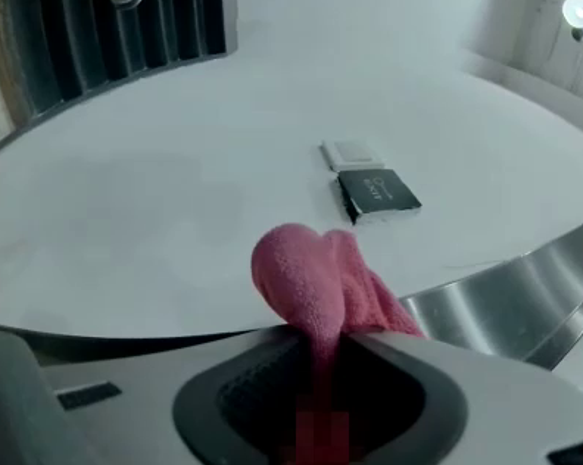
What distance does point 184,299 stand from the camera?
18.6 cm

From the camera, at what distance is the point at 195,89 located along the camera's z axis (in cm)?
68.0

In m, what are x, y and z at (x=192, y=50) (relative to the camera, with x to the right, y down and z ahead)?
(-0.721, -1.200, 1.170)

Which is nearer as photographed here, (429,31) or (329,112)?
(329,112)

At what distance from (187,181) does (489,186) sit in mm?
483

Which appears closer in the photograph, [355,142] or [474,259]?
[474,259]

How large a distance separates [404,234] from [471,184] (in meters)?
0.195

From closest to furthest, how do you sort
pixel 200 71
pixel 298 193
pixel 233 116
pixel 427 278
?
pixel 427 278
pixel 298 193
pixel 233 116
pixel 200 71

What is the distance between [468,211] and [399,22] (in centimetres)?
294.9

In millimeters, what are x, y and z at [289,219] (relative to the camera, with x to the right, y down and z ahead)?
(-3, -14, 246)

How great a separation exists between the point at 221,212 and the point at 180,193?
0.078 metres

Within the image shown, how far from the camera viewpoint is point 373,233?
228mm

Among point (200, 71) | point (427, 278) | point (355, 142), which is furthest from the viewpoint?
point (200, 71)

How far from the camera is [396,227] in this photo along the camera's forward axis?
23.1 cm

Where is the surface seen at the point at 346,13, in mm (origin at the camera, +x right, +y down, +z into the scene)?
(503, -2287, 1619)

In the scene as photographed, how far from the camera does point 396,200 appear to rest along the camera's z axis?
244mm

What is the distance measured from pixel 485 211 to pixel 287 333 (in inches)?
12.57

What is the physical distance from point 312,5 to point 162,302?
2754mm

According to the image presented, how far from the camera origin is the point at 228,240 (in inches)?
9.00

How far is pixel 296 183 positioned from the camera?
290mm

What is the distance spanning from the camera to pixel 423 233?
0.223m

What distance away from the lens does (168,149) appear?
1.207 feet

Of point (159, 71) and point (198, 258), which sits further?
point (159, 71)
